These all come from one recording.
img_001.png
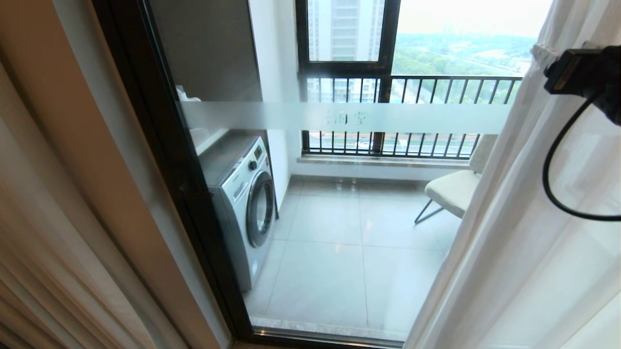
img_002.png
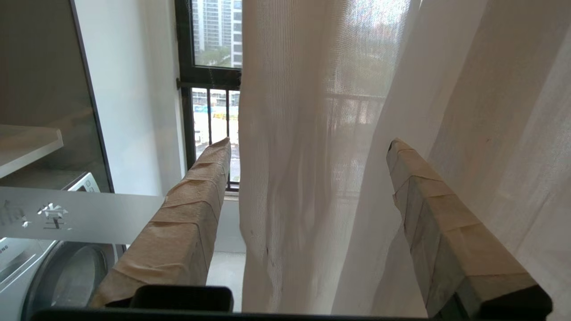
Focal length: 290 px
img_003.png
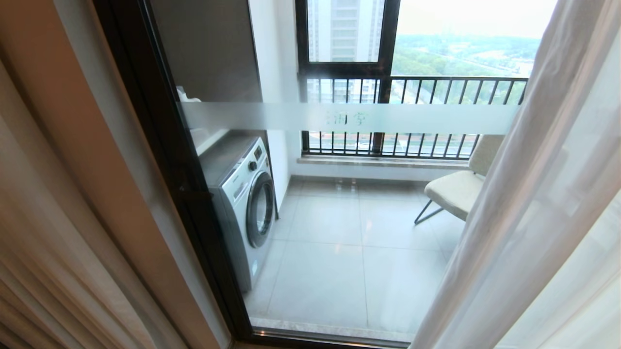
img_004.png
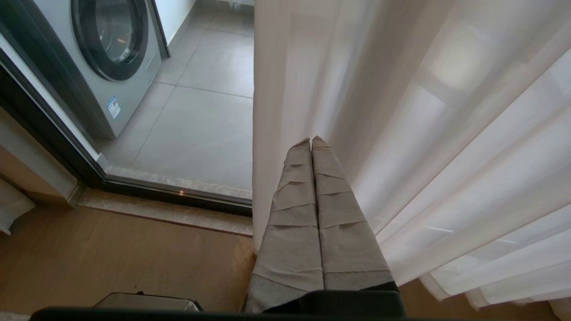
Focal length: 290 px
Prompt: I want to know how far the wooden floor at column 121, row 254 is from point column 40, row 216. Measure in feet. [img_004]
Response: Approx. 1.3 feet

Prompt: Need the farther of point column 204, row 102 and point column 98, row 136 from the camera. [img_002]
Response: Point column 204, row 102

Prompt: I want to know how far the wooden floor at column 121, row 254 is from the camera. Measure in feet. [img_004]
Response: Approx. 3.5 feet

